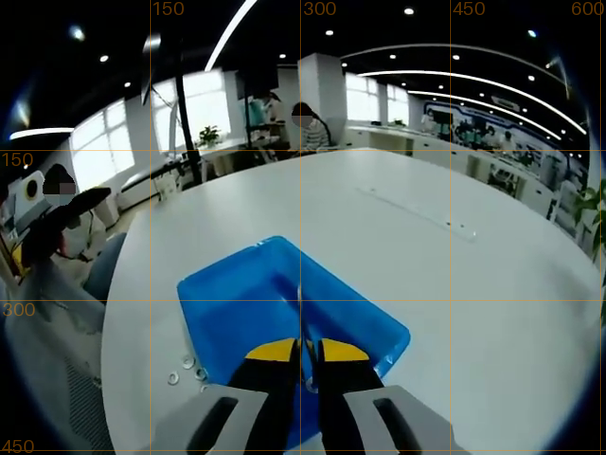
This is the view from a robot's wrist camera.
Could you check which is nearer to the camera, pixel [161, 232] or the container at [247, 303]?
The container at [247, 303].
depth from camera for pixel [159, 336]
Around 16.2 cm.
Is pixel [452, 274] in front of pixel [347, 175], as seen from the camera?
Yes.
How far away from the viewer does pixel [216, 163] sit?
Around 254.5 cm.
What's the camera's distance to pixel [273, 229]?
Around 32.8 cm.
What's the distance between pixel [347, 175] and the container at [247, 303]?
Around 47.5 cm.
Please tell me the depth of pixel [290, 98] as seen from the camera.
Around 369.9 cm.
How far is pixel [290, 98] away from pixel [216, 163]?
Around 264.0 cm.
